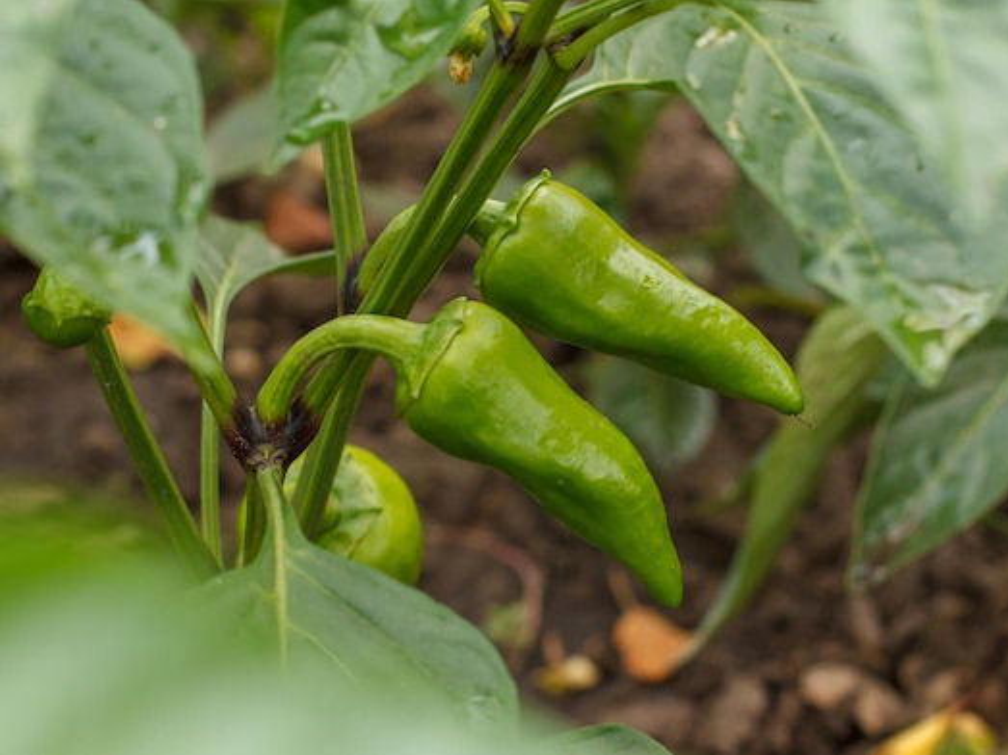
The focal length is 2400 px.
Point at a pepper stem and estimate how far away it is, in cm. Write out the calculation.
Position in the image: (147, 455)
Endpoints: (93, 336), (203, 574)
Apparent size = sqrt((203 - 93)^2 + (574 - 336)^2) = 262 px
True size: about 6.4 cm
Depth = focal length * true size / apparent size = 2400 * 6.4 / 262 = 58.6 cm
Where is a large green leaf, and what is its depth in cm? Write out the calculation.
Position in the image: (841, 166)
Endpoints: (660, 16), (995, 305)
Apparent size = sqrt((995 - 660)^2 + (305 - 16)^2) = 442 px
True size: about 9.3 cm
Depth = focal length * true size / apparent size = 2400 * 9.3 / 442 = 50.5 cm
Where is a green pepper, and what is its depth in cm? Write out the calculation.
Position in the image: (621, 295)
Endpoints: (478, 218), (802, 399)
Apparent size = sqrt((802 - 478)^2 + (399 - 218)^2) = 371 px
True size: about 8.7 cm
Depth = focal length * true size / apparent size = 2400 * 8.7 / 371 = 56.3 cm
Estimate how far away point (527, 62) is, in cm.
53.1
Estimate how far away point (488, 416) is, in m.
0.551
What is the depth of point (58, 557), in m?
0.351
